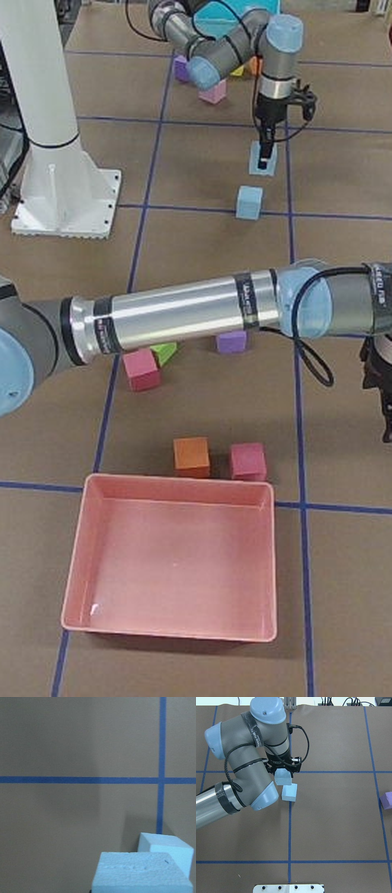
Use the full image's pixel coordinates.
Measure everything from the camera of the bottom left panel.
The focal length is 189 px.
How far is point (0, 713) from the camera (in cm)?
26.5
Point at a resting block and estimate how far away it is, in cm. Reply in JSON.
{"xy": [167, 849], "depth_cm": 23.8}
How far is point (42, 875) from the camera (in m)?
0.290
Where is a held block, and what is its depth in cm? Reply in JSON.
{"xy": [140, 874], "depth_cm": 11.7}
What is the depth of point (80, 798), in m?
0.286
